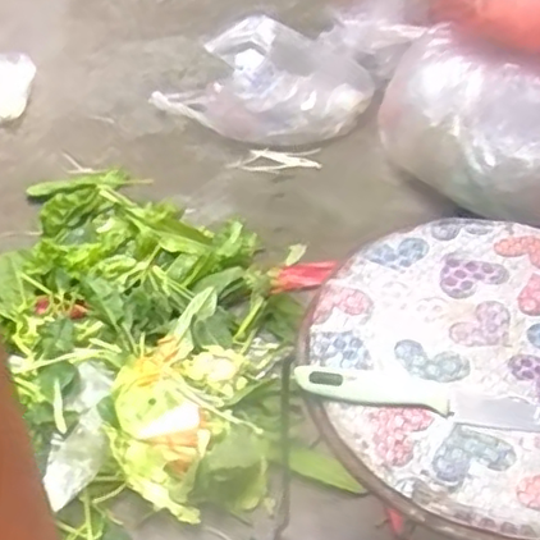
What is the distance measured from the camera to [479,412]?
569mm

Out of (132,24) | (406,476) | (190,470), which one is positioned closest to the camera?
(406,476)

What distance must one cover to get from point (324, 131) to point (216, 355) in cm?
60.6

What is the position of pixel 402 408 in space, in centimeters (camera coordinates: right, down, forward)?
(9.7, 10.2, 56.5)

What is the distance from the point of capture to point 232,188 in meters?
1.36

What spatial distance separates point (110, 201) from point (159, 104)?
0.33 metres

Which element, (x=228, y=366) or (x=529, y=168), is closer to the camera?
(x=228, y=366)

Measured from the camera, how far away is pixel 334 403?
570 millimetres

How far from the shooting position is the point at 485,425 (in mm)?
559

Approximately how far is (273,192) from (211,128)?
0.645ft

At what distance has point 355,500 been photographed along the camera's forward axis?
2.855 ft

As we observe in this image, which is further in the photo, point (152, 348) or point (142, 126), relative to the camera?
point (142, 126)

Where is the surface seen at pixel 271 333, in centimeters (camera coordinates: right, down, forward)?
(0.3, 8.8, 107.4)

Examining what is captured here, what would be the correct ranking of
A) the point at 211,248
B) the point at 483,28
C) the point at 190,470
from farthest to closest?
1. the point at 483,28
2. the point at 211,248
3. the point at 190,470

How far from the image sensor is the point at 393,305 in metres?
0.65

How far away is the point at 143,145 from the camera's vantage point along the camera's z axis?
1.46 metres

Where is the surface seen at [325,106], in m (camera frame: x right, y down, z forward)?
(0.107, -0.313, 1.498)

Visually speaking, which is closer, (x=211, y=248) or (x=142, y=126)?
(x=211, y=248)

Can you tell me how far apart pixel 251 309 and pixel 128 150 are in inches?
20.07

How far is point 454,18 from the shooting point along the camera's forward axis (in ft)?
4.46

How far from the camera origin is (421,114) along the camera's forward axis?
1.24 meters

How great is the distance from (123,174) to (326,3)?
62.8 cm

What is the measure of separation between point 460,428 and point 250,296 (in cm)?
59.4
